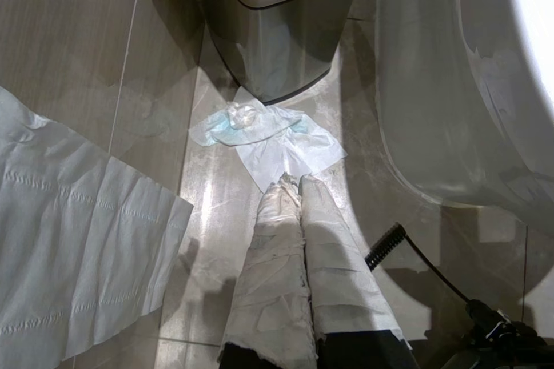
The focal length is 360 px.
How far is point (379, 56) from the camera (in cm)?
67.1
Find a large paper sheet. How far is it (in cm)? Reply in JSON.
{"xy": [8, 240], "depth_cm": 12.5}
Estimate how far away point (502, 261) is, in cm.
64.2
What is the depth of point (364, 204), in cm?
65.8
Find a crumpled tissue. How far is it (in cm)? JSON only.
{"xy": [265, 137], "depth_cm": 65.8}
